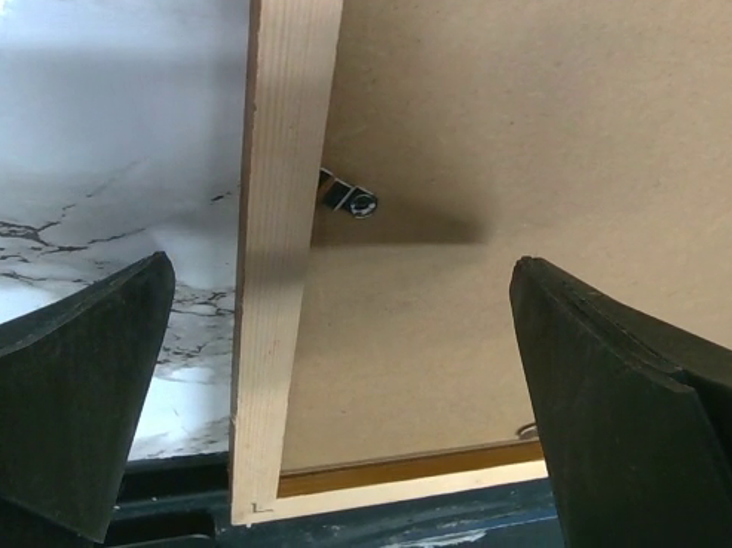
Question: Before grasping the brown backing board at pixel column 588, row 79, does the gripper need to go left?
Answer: no

